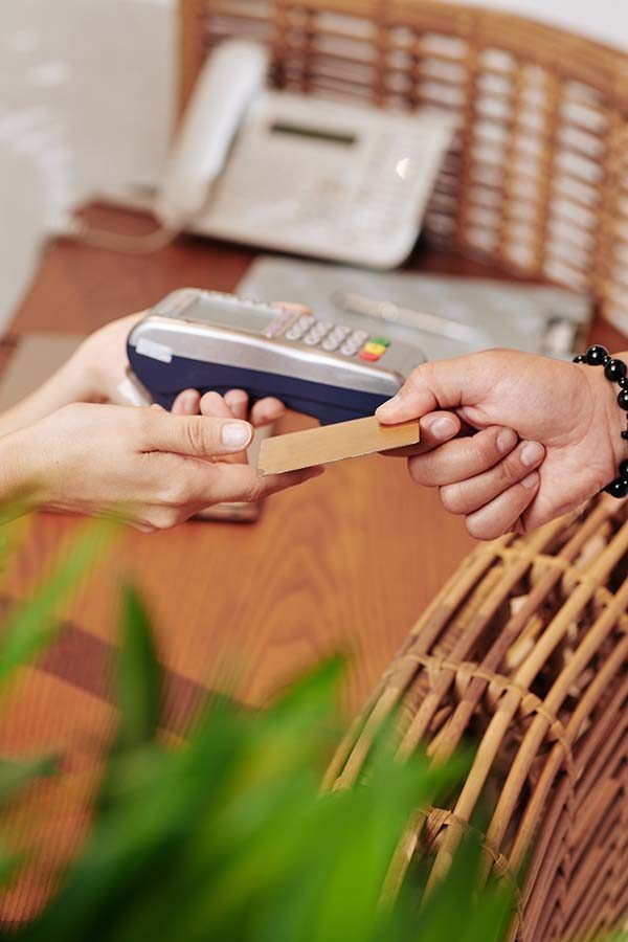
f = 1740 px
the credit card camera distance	30 inches.
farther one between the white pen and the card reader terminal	The white pen.
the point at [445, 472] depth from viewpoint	33 inches.
